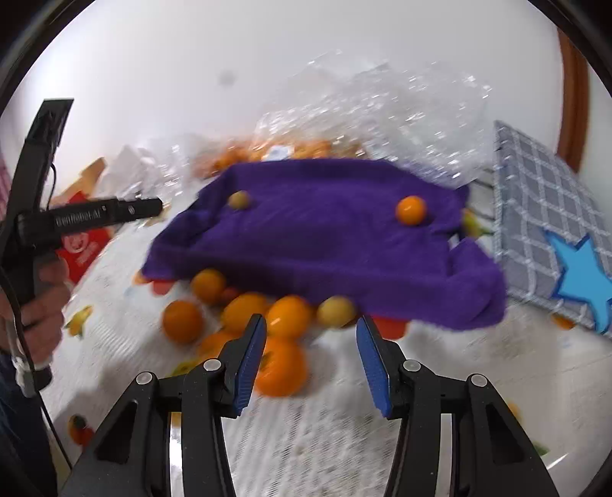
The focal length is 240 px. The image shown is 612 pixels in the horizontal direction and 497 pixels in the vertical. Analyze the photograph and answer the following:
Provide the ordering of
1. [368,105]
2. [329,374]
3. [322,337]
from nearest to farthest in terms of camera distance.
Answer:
1. [329,374]
2. [322,337]
3. [368,105]

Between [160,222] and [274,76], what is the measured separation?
369 millimetres

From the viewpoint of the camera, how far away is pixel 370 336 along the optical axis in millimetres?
96

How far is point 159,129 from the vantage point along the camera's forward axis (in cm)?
51.4

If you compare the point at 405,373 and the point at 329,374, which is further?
the point at 329,374

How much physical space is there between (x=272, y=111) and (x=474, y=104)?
0.359 meters

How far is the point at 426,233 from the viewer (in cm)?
22.3

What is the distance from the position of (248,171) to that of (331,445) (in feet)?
1.209

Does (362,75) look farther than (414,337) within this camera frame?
Yes

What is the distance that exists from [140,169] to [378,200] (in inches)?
23.92

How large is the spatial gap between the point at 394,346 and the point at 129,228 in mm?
489

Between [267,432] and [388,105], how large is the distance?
421 mm

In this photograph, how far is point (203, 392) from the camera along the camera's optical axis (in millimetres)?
60

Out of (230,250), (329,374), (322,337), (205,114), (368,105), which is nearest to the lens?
(329,374)

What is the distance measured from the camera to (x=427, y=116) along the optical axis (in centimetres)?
26.0

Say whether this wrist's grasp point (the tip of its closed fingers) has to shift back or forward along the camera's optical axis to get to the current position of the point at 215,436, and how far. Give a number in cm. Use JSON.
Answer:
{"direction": "back", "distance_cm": 8.4}

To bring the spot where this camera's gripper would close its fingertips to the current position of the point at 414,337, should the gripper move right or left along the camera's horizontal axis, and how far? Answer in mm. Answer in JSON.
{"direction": "right", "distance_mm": 78}

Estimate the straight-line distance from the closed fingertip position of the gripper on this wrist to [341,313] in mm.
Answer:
45

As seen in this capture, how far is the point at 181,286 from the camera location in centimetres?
23.4

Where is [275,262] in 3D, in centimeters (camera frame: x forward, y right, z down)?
(18.6, -2.8, 0.2)

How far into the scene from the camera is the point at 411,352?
152 millimetres

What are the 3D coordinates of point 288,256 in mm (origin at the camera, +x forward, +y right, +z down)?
(235, -22, -4)

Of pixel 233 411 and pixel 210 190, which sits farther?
pixel 210 190

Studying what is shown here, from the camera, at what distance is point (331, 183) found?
32.0 cm

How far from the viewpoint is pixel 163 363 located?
0.553ft

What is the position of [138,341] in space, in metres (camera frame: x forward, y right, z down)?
(0.185, -0.179, 0.085)

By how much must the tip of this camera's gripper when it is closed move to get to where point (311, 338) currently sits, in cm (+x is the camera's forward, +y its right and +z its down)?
(4.6, 0.0, 2.4)
